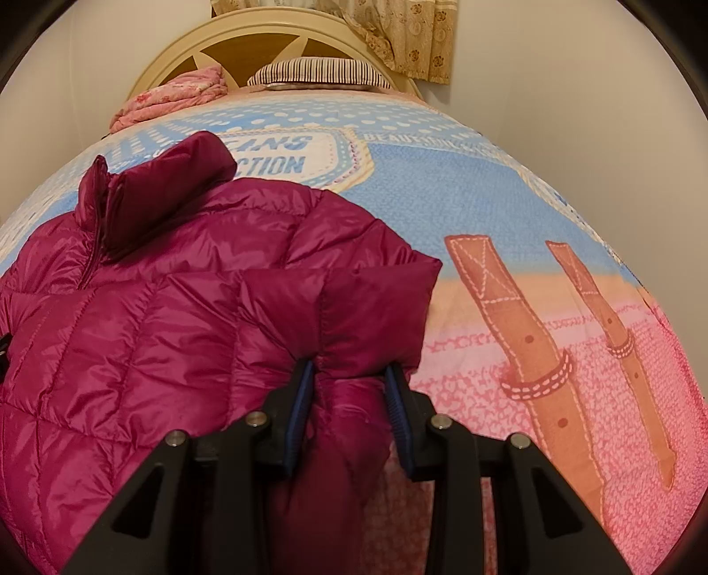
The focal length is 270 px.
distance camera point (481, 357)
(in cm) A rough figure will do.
13 cm

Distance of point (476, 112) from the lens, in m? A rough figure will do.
1.24 m

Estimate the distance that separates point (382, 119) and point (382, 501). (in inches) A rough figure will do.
24 in

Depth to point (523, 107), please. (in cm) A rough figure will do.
102 cm

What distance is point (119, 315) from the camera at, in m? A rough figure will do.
0.10 m

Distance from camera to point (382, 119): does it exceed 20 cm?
yep

